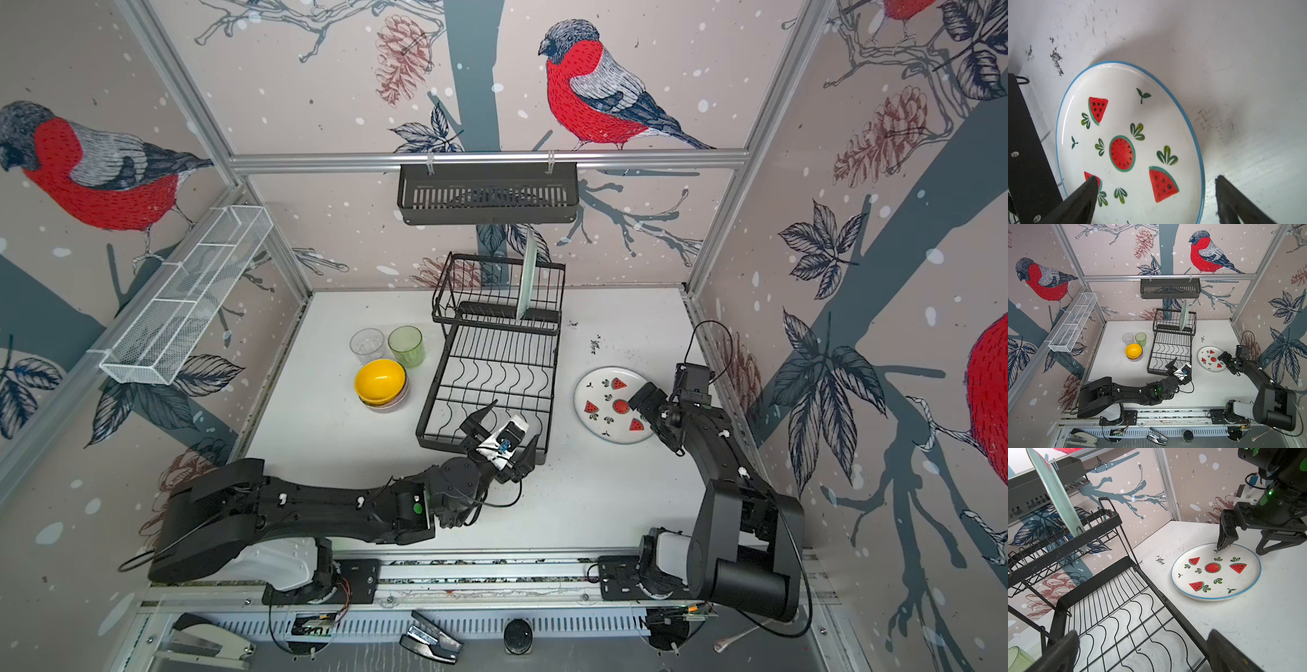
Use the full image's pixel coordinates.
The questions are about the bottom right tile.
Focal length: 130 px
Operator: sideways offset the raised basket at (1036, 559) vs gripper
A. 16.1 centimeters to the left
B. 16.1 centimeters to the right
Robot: A
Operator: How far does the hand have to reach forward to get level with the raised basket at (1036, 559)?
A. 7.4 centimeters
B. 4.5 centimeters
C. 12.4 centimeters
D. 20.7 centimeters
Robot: C
